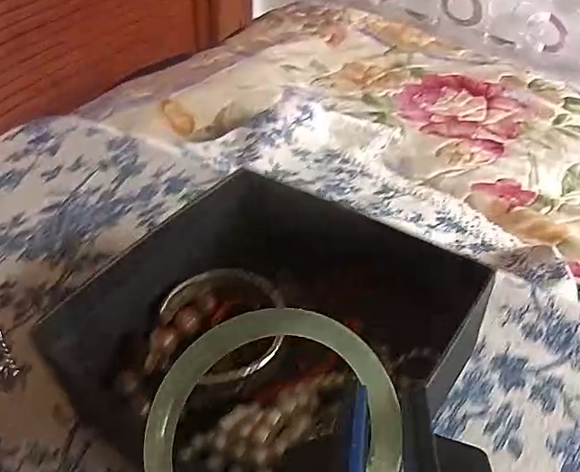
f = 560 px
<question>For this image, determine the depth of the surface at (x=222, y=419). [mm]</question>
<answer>196 millimetres</answer>
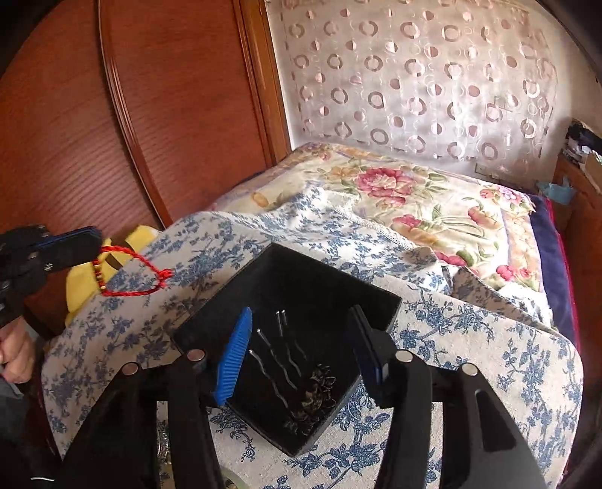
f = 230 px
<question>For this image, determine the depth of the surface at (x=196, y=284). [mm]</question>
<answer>273 millimetres</answer>
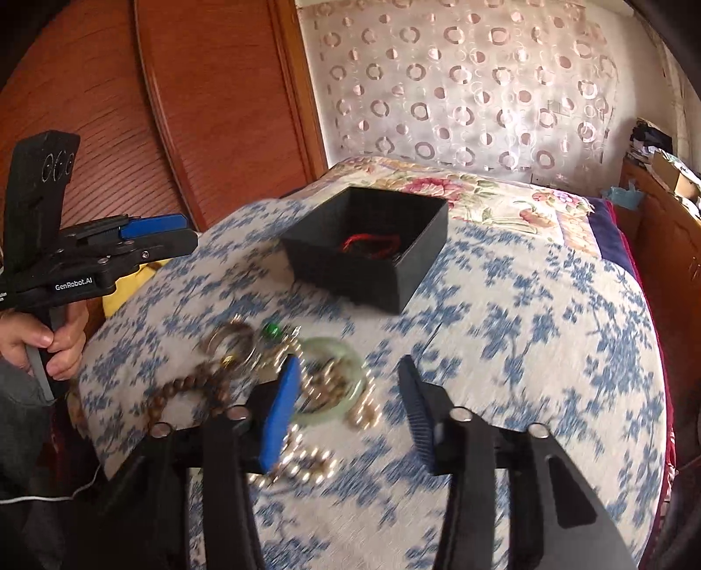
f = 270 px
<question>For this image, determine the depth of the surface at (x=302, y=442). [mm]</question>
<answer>162 millimetres</answer>
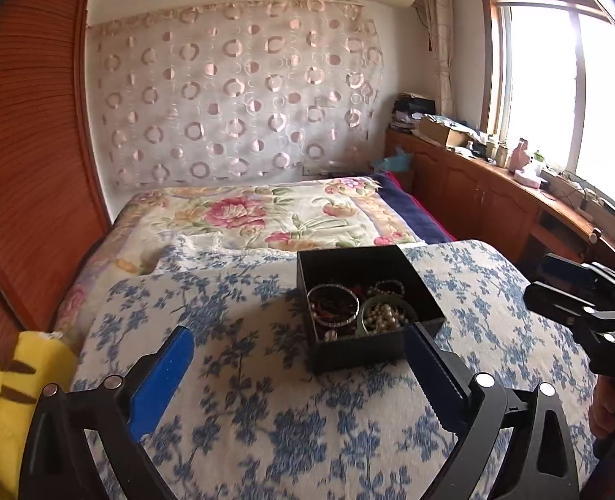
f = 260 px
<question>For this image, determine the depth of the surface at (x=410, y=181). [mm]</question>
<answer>1843 millimetres</answer>
